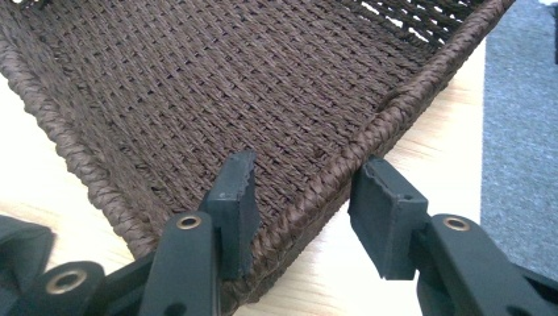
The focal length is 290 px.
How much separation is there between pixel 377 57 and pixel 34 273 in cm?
29.3

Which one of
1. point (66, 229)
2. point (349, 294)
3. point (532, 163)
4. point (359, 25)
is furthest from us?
point (532, 163)

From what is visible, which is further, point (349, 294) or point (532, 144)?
point (532, 144)

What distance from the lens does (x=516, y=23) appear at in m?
1.086

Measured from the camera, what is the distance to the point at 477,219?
19.7 centimetres

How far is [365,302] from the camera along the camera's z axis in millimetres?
181

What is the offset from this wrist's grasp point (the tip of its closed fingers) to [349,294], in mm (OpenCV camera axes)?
(37, 81, 71)

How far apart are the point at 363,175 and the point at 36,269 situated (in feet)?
0.761

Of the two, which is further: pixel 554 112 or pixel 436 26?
pixel 554 112

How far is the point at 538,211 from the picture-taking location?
81.4 cm

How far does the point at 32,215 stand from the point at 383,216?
0.260 m

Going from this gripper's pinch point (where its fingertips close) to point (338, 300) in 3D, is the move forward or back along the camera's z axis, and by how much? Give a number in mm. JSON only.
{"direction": "forward", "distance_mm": 70}

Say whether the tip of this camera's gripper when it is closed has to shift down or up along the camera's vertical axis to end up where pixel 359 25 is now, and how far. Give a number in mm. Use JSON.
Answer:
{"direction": "up", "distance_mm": 119}

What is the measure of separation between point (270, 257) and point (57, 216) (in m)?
0.212

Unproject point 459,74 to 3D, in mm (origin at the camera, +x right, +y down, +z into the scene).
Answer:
(159, -73, 248)

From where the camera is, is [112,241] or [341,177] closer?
[341,177]

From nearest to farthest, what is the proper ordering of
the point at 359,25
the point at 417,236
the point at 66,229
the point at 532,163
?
the point at 417,236 < the point at 66,229 < the point at 359,25 < the point at 532,163

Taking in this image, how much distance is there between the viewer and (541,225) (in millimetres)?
801

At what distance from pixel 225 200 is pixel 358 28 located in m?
0.223

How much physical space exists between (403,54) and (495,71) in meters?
1.051

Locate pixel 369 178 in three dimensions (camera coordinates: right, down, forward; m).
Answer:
(0.027, 0.006, 0.085)

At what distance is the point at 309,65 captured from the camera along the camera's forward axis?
22.9cm

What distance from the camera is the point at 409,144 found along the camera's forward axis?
0.223 metres

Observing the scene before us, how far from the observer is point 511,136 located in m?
0.902

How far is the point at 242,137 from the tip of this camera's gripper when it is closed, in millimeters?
99

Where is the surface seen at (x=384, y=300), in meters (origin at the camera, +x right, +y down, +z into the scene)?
(0.067, 0.091, 0.180)

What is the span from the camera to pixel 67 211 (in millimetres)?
217
